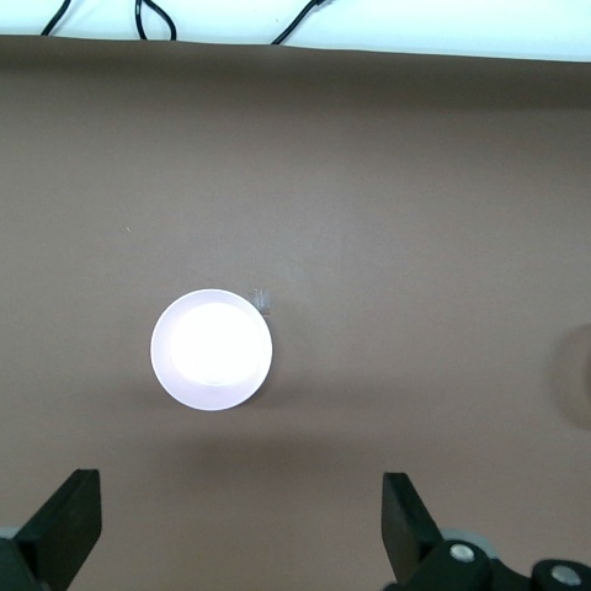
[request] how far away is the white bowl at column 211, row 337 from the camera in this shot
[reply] 0.514 m
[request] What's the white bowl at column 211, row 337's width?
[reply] 0.121 m
